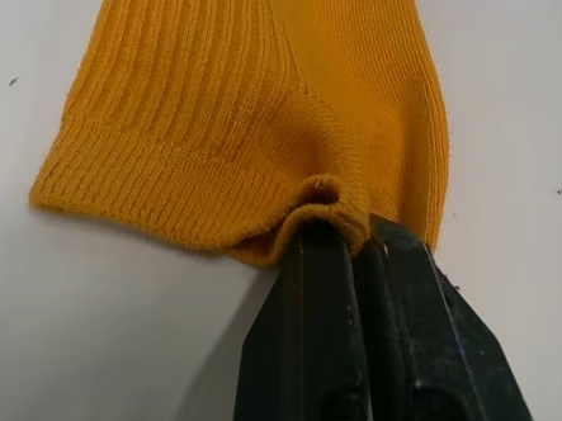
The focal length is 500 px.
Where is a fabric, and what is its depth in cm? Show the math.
Pixel: (254, 94)
Endpoints: (79, 71), (434, 71)
Apparent size = 434 - 79 = 355 px
Actual size ≈ 7.9 cm
Distance from the camera = focal length × actual size / apparent size = 500 × 7.9 / 355 = 11.1 cm
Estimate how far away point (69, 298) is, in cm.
9.3
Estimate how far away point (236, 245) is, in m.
0.093
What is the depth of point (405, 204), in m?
0.103
